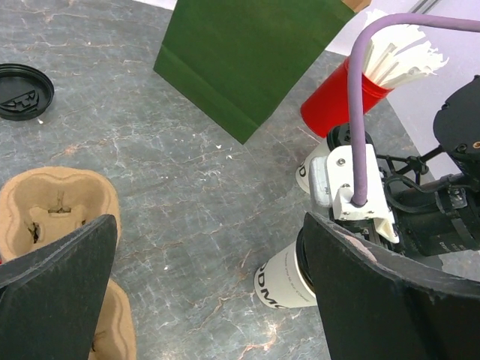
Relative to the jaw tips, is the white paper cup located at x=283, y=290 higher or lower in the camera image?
lower
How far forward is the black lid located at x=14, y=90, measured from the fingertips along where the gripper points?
about 11.4 inches
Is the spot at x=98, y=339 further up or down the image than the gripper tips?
down
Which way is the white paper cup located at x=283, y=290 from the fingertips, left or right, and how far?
3.4 inches to the right
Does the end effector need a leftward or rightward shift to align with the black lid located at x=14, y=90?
left
